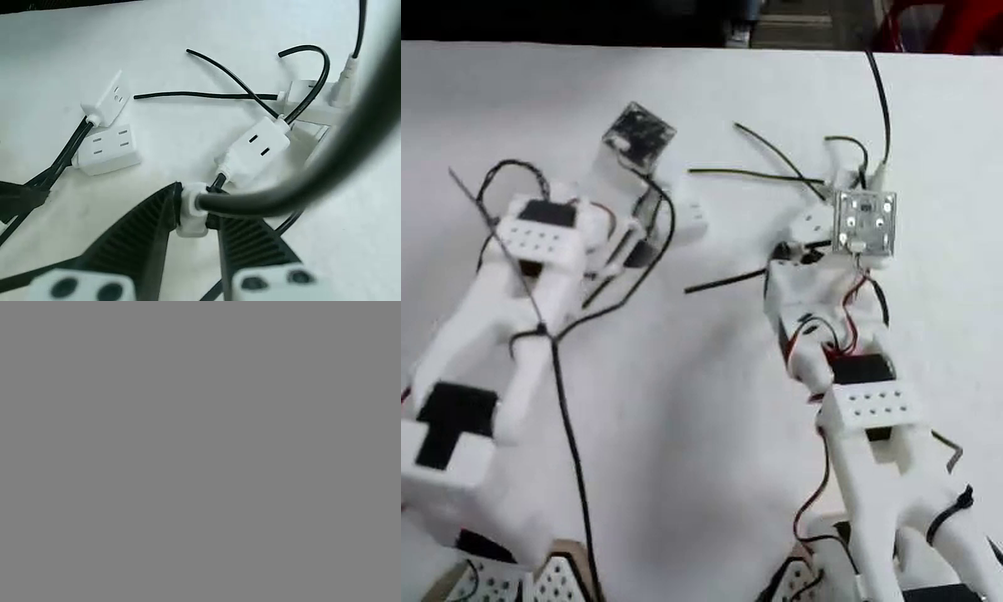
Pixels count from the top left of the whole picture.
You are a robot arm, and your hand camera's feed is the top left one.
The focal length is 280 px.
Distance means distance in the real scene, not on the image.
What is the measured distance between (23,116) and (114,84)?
0.112 metres

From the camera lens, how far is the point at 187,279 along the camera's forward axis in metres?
0.188

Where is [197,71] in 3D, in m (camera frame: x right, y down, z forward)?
(0.001, -0.072, 0.274)

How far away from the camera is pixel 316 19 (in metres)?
0.279

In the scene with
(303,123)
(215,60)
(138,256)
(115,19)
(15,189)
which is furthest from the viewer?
(115,19)

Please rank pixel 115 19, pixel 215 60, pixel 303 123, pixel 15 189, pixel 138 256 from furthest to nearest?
pixel 115 19 > pixel 215 60 > pixel 303 123 > pixel 15 189 > pixel 138 256

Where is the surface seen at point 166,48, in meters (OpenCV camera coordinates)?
(-0.032, -0.101, 0.295)

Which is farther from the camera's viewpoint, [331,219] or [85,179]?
[85,179]

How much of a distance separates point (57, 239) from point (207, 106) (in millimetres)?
160

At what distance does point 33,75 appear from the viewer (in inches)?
12.34

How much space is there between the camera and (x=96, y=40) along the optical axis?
322 mm

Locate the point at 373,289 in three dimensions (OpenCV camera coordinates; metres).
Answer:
(0.104, 0.085, 0.167)

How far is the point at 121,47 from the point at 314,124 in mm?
213

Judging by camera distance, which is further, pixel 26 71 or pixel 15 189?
pixel 26 71

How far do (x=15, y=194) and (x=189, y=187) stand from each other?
12.2 centimetres

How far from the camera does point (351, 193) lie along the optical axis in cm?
19.5

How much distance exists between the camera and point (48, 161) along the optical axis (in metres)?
0.253

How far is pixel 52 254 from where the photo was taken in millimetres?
213

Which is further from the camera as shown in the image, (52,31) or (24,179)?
(52,31)

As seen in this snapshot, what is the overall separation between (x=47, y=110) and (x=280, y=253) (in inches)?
10.67

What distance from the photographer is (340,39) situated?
26.2 cm

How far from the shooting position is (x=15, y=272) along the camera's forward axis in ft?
0.694

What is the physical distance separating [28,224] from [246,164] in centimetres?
18.0
